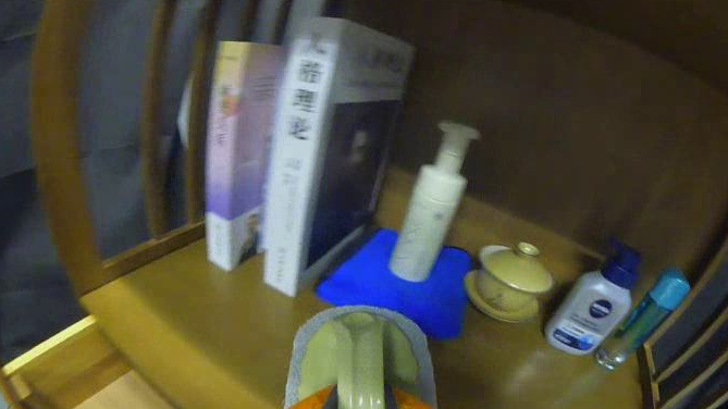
> How far back from the lens is the saucer @ <483, 304>?
~13.0 inches
> In this picture, how far from the camera is the blue cap @ <621, 265>?
~9.9 inches
> Range to point <542, 384>?
~9.9 inches
> Camera distance of point <119, 401>?
~9.6 inches
> How far are the blue cap @ <621, 265> and point <123, 257> from each other?
~18.2 inches
> What is the distance between the camera and the wooden countertop @ <210, 335>?
~9.8 inches
